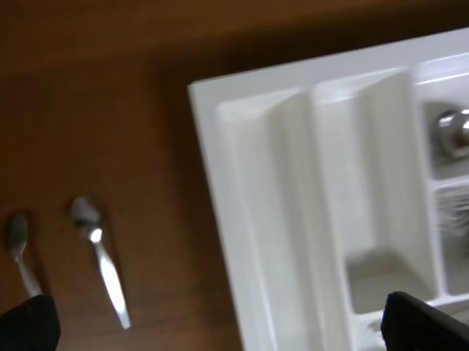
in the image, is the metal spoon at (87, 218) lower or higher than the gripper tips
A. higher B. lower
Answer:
A
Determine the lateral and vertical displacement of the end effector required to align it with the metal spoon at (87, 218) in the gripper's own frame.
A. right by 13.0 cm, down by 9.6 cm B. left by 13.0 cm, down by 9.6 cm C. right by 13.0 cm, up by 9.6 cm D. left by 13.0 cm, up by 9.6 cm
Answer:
B
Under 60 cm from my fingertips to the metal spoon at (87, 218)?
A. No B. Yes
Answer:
B
